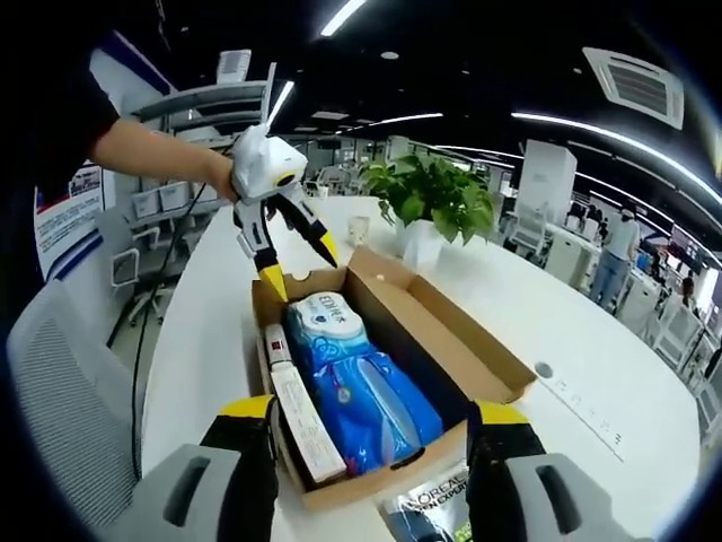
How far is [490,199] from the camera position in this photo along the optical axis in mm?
539

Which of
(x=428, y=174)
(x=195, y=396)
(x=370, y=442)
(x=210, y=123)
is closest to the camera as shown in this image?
(x=370, y=442)

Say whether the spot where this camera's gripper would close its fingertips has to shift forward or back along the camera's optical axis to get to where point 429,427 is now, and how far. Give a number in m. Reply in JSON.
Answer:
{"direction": "forward", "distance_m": 0.057}

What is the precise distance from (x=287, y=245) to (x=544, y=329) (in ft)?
2.394

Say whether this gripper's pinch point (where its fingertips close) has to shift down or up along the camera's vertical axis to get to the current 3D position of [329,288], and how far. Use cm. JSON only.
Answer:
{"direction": "up", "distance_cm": 5.8}

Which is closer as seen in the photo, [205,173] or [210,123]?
[205,173]

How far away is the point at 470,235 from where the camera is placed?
0.606 meters

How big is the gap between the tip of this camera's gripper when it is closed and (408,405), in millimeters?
94

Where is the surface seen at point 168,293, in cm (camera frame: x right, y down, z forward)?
(-177.7, 2.2, 151.5)

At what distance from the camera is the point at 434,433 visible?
18.1 centimetres

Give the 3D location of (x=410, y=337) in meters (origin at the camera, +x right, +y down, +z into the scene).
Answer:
(0.040, 0.050, 0.250)

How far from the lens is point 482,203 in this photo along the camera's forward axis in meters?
0.534

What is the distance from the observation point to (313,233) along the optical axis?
298mm

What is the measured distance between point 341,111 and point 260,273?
6.138 metres

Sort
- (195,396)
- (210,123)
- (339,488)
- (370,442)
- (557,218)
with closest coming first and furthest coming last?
(339,488) → (370,442) → (195,396) → (210,123) → (557,218)

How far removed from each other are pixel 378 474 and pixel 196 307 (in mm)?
436

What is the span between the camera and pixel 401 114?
14.848ft

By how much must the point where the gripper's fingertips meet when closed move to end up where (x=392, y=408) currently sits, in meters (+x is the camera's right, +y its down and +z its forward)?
(0.006, 0.050, 0.068)

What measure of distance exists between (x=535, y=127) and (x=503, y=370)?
5523mm

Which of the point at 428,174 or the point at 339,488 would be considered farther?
the point at 428,174

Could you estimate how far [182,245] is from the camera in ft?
5.962

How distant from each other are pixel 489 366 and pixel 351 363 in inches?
8.24

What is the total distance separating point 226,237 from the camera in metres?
0.727

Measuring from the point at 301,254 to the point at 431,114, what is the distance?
17.866 ft

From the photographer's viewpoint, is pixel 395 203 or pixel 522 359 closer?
pixel 522 359

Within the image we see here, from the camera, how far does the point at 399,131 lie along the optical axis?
5368 millimetres

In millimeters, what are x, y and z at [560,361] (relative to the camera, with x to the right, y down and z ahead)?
(359, 137, 338)
